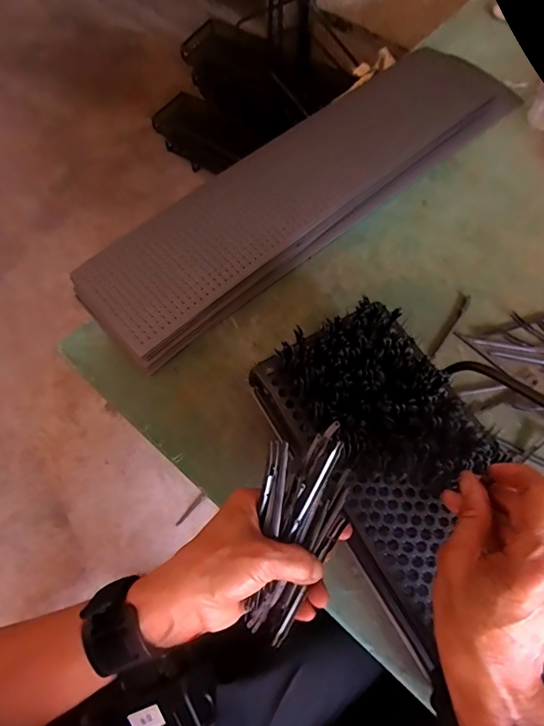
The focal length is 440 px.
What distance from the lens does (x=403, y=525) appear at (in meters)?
0.34

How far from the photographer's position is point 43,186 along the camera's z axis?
1290 mm

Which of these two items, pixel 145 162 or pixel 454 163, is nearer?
pixel 454 163

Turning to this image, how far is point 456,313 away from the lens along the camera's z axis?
0.52 meters

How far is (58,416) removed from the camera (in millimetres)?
1045

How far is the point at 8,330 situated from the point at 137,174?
0.63 meters

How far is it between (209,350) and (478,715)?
1.229ft

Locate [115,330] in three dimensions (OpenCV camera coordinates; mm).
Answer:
(-169, -35, 477)

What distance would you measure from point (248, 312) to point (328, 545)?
11.38 inches

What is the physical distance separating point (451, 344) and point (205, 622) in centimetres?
38.1

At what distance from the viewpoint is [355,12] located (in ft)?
3.72

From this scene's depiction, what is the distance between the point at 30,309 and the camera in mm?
1185

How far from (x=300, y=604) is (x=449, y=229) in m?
0.49

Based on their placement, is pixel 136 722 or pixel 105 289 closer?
pixel 136 722

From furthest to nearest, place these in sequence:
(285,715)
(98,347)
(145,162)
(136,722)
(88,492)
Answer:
(145,162) → (88,492) → (98,347) → (285,715) → (136,722)

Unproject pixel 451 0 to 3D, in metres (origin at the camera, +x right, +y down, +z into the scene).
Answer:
(0.394, -0.797, 0.975)

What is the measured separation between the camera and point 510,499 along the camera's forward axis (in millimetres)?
253

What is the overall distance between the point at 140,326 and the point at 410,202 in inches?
15.24

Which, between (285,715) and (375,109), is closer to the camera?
(285,715)

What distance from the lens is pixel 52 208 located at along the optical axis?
4.322ft

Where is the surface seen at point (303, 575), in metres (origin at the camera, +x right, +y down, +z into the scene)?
(0.020, 0.135, 0.281)

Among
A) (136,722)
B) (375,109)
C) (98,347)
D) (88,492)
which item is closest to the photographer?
(136,722)

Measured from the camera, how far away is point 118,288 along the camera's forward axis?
488mm
